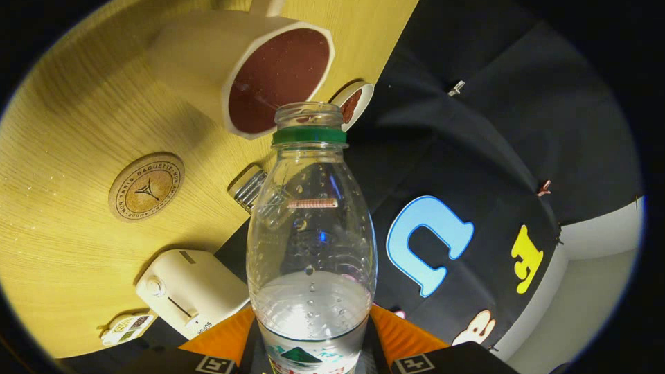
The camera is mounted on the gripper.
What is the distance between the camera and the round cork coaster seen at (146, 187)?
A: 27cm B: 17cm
B
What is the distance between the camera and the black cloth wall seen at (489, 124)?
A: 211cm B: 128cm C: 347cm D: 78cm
D
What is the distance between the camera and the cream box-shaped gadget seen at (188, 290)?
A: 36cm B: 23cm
B
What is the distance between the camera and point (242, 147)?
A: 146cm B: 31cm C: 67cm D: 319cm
B
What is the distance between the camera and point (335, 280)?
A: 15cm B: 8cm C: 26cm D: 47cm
B
